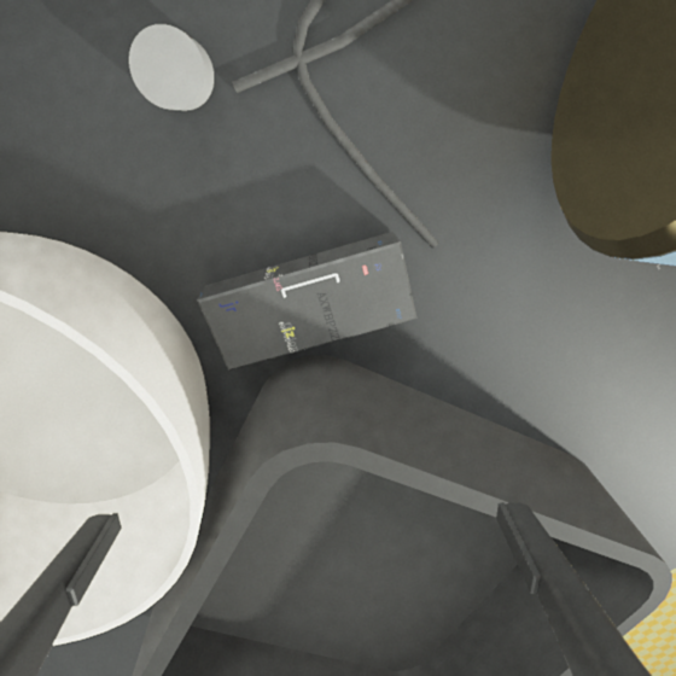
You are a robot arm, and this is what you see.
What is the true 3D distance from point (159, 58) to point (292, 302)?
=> 8 cm
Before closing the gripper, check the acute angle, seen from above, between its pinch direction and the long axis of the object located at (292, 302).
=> 14°
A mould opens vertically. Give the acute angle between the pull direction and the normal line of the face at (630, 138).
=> 90°
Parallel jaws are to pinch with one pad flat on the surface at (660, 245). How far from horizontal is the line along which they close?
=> 22°
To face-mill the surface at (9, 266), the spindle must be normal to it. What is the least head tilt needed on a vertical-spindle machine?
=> 85°
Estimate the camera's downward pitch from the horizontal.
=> 64°
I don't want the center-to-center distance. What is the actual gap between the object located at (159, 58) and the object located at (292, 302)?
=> 5 cm
